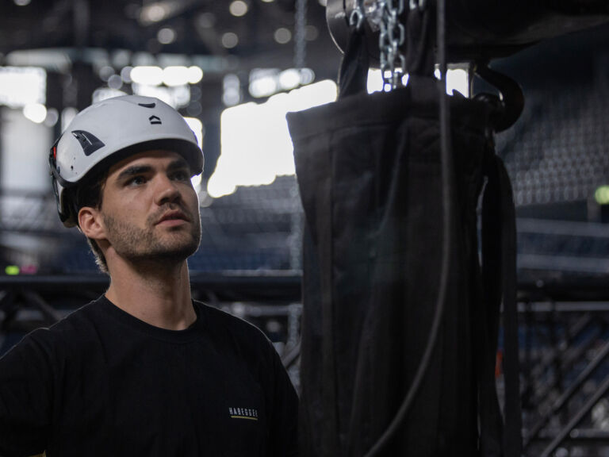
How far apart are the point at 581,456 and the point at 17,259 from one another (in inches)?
672

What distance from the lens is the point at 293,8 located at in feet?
23.5

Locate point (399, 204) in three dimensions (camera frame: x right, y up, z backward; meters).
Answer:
(0.13, 0.03, -1.25)

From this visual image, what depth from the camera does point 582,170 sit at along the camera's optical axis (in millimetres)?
15841

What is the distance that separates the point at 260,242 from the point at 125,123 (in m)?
17.8

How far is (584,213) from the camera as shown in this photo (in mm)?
16722

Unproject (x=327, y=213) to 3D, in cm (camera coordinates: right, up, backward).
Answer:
(3, 2, -130)

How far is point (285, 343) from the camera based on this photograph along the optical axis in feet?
18.3

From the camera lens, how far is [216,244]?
64.6 ft

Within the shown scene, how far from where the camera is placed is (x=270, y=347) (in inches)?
83.8

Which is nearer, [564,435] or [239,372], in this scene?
[239,372]

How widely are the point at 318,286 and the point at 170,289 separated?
690mm

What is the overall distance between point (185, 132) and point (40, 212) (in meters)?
19.0

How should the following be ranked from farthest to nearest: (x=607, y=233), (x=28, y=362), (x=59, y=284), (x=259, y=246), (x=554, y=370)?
(x=259, y=246), (x=607, y=233), (x=554, y=370), (x=59, y=284), (x=28, y=362)

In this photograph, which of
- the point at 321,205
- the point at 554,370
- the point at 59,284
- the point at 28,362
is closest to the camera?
the point at 321,205

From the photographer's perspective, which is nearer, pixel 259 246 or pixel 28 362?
pixel 28 362

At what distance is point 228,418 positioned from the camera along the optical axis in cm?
186

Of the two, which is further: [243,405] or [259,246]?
[259,246]

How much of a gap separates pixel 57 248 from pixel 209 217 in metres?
3.70

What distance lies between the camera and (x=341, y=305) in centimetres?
129

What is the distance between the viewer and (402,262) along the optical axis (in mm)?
1252

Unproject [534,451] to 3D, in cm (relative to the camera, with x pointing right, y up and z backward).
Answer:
(141, -136, -551)

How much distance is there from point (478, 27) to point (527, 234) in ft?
47.9
